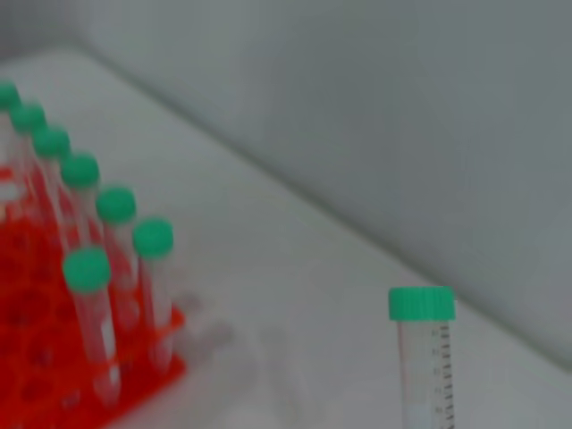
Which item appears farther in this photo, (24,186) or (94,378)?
(24,186)

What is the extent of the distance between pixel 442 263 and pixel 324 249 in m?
0.10

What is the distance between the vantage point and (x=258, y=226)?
0.51 metres

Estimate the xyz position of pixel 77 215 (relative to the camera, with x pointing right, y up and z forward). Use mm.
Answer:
(-141, 0, 358)

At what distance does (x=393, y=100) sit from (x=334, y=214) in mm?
143

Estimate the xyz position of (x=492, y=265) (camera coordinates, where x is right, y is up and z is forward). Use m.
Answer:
(0.159, -0.040, 0.432)

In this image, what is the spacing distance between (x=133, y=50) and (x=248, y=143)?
0.20 metres

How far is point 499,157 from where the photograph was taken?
15.27 inches

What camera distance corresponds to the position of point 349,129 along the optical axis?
471 millimetres

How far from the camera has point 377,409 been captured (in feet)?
1.22

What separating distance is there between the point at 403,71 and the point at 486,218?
5.06 inches

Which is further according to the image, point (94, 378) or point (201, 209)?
point (201, 209)

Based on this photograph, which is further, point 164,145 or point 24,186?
point 164,145

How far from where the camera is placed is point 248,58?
0.52 m

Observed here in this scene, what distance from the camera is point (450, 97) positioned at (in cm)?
39.4

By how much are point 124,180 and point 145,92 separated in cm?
18.1

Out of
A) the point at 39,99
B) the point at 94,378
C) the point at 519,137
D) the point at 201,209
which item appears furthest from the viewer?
the point at 39,99

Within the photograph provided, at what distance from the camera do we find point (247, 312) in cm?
42.8

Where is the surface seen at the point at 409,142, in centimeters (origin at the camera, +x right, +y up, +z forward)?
(9.4, 5.9, 43.4)

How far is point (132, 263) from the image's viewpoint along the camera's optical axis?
0.34m

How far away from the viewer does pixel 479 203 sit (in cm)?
41.5

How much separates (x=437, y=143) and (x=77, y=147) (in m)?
0.38

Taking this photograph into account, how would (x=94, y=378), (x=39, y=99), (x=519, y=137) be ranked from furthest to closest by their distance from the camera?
1. (x=39, y=99)
2. (x=519, y=137)
3. (x=94, y=378)
